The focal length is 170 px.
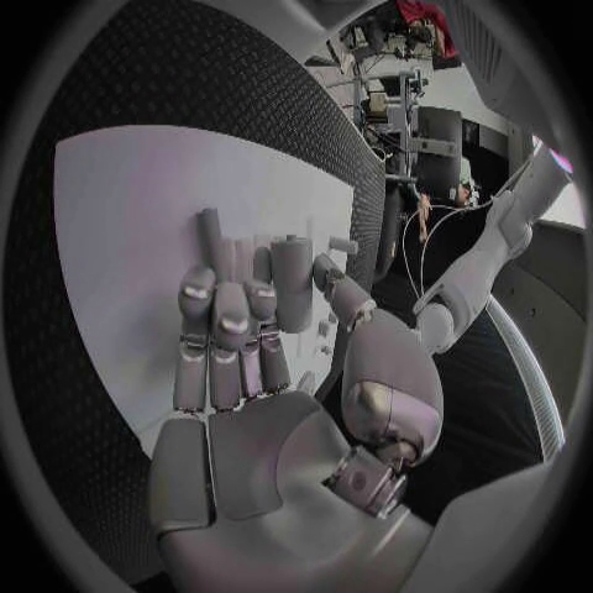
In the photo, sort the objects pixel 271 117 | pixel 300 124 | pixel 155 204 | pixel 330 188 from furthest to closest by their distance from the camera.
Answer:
pixel 330 188, pixel 300 124, pixel 271 117, pixel 155 204

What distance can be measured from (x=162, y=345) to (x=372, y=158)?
53.1cm

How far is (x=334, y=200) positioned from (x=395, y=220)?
1.325m

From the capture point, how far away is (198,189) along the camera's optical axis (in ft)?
0.317

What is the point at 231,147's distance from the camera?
0.347ft

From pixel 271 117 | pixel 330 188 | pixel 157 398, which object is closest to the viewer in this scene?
pixel 157 398

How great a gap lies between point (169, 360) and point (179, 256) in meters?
0.064

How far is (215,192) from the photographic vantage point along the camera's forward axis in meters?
0.107

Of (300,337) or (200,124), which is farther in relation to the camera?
(300,337)

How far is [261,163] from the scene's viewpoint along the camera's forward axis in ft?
0.428

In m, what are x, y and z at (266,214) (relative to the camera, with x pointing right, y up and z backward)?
(-0.025, 0.061, -0.148)

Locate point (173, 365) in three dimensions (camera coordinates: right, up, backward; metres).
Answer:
(-0.095, -0.045, -0.109)

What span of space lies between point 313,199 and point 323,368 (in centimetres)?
31.0

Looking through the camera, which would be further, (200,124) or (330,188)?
(330,188)

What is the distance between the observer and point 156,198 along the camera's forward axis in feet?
0.250

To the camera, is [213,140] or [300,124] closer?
[213,140]

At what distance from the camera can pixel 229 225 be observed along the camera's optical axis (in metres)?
0.123

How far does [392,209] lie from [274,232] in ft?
4.615

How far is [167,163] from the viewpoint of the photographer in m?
0.075

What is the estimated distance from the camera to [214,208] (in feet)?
0.359

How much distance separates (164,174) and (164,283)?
5.8 cm

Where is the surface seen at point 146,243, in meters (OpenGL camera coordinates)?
(-0.091, 0.026, -0.078)

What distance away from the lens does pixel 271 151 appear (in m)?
0.134
